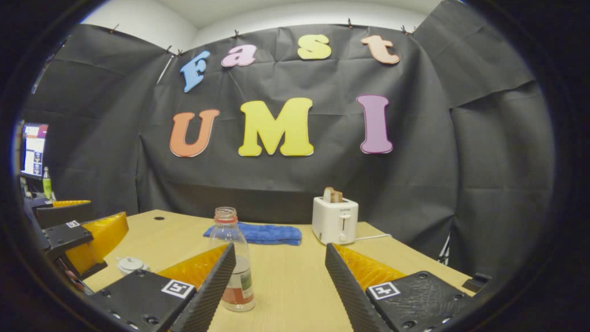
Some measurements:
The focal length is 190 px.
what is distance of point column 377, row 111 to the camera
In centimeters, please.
76.3cm
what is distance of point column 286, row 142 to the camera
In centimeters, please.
83.2cm
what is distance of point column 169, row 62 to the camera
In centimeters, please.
116.1cm
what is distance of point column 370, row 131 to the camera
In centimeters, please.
75.8cm
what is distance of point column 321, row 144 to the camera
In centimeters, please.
80.1cm
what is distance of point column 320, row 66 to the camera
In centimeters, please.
87.2cm
